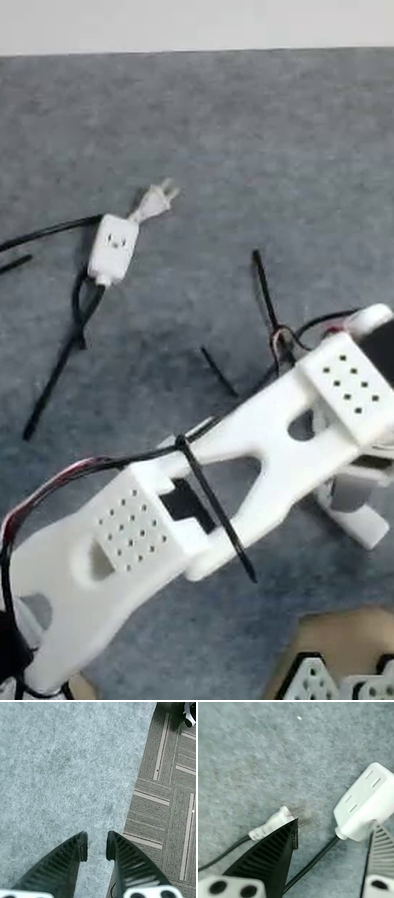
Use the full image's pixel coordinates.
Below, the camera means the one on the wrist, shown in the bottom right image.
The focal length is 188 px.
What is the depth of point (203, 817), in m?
0.16
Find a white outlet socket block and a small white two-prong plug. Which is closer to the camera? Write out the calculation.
White outlet socket block: at (373, 802), depth ≈ 11.5 cm
Small white two-prong plug: at (273, 823), depth ≈ 14.7 cm
Depths: 11.5 < 14.7
Answer: white outlet socket block
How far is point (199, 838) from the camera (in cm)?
16.7
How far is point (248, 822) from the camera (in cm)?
15.6
